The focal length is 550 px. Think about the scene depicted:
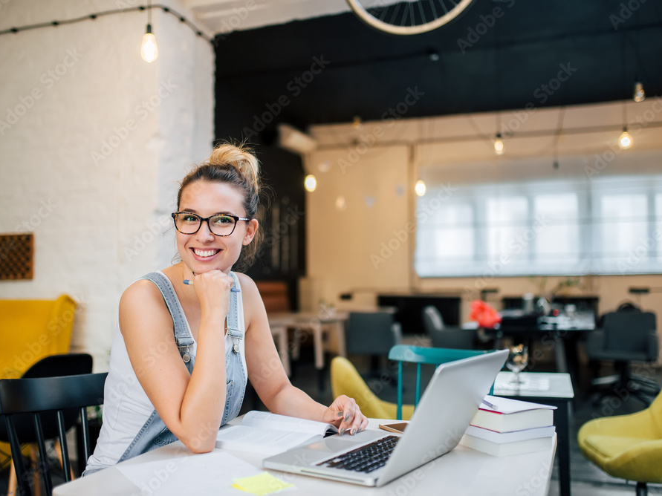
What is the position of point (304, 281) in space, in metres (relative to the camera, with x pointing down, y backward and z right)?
(0.56, -9.26, -0.44)

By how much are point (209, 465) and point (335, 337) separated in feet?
25.9

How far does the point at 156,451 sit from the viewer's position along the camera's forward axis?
1.34 metres

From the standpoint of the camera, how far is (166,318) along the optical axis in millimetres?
1473

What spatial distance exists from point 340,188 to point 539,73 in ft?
12.4

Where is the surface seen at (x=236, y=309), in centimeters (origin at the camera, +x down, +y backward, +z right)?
(19, -167, -29)

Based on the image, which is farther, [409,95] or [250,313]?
[409,95]

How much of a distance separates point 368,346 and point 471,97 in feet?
13.3

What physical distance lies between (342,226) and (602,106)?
4.42m

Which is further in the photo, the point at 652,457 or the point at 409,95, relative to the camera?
the point at 409,95

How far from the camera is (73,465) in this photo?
3.62 meters

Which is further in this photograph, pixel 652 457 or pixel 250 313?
pixel 652 457

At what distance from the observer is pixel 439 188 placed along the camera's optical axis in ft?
29.4

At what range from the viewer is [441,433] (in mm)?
1158

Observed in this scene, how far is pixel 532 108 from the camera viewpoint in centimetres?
843

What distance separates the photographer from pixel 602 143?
27.0ft

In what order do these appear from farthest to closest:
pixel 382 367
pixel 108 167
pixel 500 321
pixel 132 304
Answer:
pixel 382 367 > pixel 500 321 > pixel 108 167 > pixel 132 304

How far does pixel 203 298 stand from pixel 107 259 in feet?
8.11

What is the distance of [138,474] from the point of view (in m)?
1.17

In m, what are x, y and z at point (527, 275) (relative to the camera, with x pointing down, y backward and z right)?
(0.42, -8.38, 2.99)

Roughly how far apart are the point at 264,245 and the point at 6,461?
16.7 feet

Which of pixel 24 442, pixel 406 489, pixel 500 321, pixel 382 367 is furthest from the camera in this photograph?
pixel 382 367

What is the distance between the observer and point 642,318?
568 centimetres
